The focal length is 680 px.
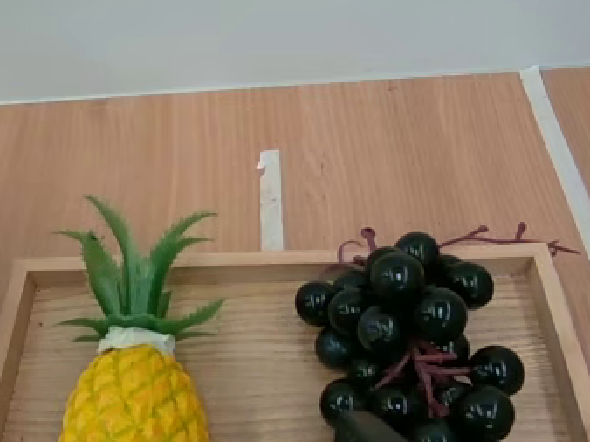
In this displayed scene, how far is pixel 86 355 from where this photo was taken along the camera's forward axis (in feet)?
1.033

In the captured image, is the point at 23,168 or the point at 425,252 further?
the point at 23,168

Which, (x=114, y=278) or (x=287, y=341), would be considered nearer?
(x=114, y=278)

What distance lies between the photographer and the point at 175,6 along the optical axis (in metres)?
0.398

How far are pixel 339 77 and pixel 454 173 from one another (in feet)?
0.340

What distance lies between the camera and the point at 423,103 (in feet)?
1.421

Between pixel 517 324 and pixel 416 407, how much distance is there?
91 millimetres

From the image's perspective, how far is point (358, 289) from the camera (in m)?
0.294

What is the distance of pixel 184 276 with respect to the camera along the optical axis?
1.101ft

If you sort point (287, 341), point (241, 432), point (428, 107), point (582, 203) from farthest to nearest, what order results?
point (428, 107) > point (582, 203) > point (287, 341) > point (241, 432)

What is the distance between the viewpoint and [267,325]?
1.064ft

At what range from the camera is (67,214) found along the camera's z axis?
38.2cm

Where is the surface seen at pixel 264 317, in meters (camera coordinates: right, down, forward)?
(-0.015, 0.047, 0.328)

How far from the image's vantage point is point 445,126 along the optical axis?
0.421 metres

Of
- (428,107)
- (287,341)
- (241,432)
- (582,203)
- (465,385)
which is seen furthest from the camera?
(428,107)

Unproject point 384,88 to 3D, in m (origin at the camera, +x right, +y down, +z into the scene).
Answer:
(0.056, -0.084, 0.443)

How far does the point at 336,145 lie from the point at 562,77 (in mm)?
153

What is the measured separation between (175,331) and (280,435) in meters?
0.066

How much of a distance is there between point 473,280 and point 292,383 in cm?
9.1

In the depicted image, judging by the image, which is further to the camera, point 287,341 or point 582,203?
point 582,203

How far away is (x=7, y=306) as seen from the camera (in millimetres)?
315

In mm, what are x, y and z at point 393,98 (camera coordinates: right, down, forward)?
(60, -76, 436)

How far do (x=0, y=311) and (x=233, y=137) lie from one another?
0.171m
